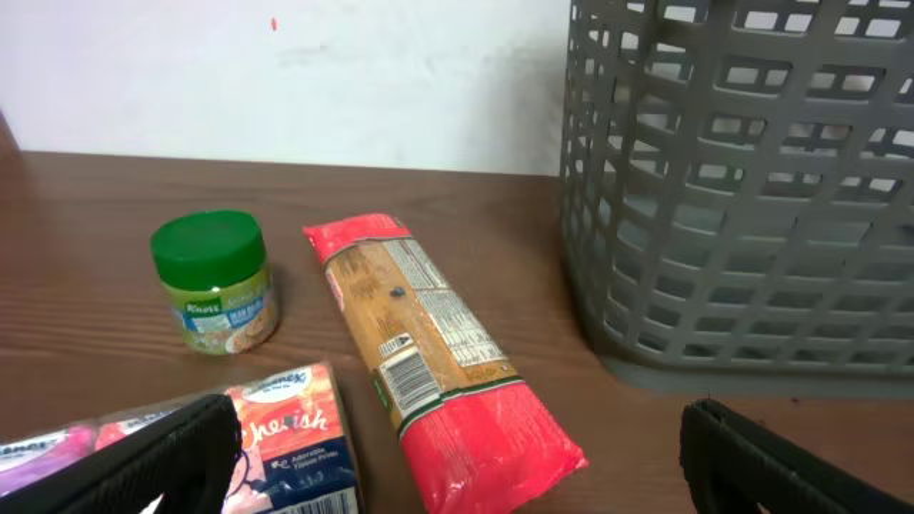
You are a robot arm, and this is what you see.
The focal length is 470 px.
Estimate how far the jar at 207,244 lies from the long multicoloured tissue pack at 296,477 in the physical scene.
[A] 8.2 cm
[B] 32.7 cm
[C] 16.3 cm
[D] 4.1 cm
C
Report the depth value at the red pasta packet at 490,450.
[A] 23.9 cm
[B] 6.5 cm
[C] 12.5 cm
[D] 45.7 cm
A
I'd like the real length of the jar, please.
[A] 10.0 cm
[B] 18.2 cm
A
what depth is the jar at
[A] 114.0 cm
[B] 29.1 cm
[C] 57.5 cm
B
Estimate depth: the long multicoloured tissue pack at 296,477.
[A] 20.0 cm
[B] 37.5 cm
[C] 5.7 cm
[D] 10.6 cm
A
